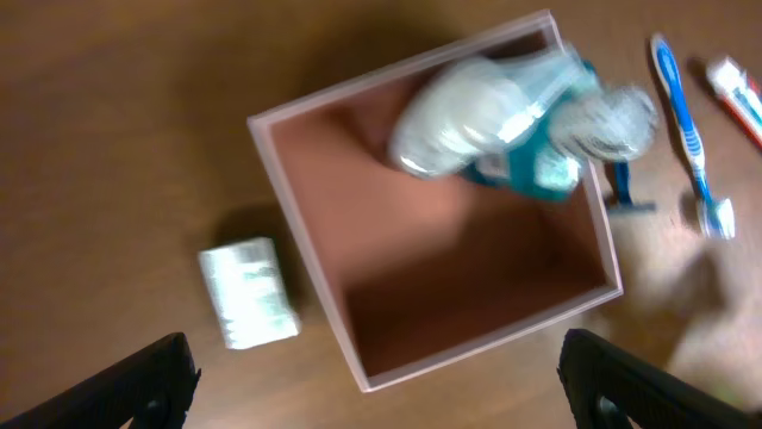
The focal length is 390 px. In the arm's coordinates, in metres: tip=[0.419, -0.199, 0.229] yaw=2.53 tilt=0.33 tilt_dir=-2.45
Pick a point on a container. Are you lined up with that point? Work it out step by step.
Container: pixel (454, 263)
Where the gripper would land: (356, 217)
Offset right in the image: about 0.087 m
Offset up in the image: about -0.042 m
Image right, in the arm's axes = (cos(yaw), sin(yaw)) = (cos(2.53), sin(2.53)) = (-0.819, 0.574)
Image up, in the arm's axes = (-sin(yaw), cos(yaw)) = (-0.574, -0.819)
Move = offset right * image right + offset up * image up = 0.087 * (-0.819, 0.574) + (-0.042) * (-0.574, -0.819) = (-0.047, 0.084) m
New position = tip + move = (0.419, -0.199) + (-0.047, 0.084) = (0.372, -0.115) m
Length of the move = sqrt((-0.047)^2 + 0.084^2) = 0.096 m
Lined up (within 0.02 m)? 0.096 >= 0.02, so no
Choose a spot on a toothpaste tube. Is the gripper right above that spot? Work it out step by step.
Toothpaste tube: pixel (736, 88)
Where the gripper would land: (356, 217)
Offset right in the image: about 0.321 m
Offset up in the image: about 0.112 m
Image right, in the arm's axes = (cos(yaw), sin(yaw)) = (cos(2.53), sin(2.53)) = (-0.819, 0.574)
Image up, in the arm's axes = (-sin(yaw), cos(yaw)) = (-0.574, -0.819)
Move = offset right * image right + offset up * image up = 0.321 * (-0.819, 0.574) + 0.112 * (-0.574, -0.819) = (-0.327, 0.093) m
New position = tip + move = (0.419, -0.199) + (-0.327, 0.093) = (0.092, -0.106) m
Length of the move = sqrt((-0.327)^2 + 0.093^2) = 0.340 m
Lined up (within 0.02 m)? 0.340 >= 0.02, so no
